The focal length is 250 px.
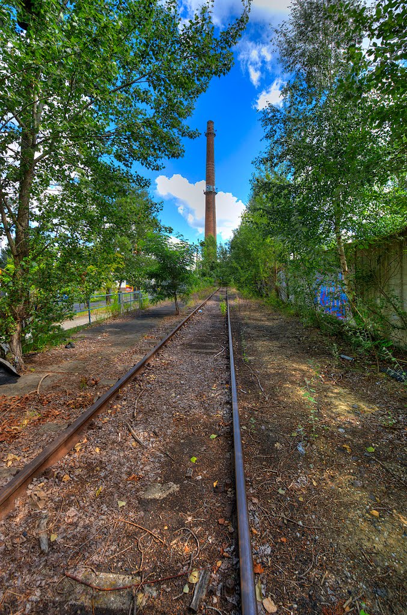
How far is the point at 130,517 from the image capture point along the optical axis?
1966mm

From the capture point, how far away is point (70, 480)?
233 centimetres

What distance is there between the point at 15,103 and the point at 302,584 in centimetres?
596

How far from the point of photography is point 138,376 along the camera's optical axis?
4.69m

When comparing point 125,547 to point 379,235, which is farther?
point 379,235

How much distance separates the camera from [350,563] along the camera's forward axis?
5.28ft

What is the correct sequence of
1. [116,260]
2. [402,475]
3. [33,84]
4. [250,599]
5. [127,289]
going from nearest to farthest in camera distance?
[250,599] → [402,475] → [33,84] → [116,260] → [127,289]

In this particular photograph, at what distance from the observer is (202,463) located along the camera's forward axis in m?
2.56

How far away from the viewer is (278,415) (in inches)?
136

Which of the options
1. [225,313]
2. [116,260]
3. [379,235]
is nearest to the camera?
[379,235]

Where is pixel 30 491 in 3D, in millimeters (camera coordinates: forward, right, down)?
(2195, -1528, 1626)

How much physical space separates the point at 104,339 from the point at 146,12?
7.63 m

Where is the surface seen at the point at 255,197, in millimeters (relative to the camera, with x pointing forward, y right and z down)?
(12352, 2567, -5477)

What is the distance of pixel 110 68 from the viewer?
12.9 ft

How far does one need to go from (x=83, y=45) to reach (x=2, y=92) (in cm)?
132

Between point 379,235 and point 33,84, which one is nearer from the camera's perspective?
point 33,84

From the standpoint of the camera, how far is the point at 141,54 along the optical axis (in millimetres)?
5238

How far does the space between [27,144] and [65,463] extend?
17.6 feet

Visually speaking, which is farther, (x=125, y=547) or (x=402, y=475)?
(x=402, y=475)

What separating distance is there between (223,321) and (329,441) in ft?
28.1

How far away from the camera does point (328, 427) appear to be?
310cm

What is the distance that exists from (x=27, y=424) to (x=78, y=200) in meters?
4.63

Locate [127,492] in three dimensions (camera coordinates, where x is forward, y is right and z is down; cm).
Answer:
(221, -67, 164)
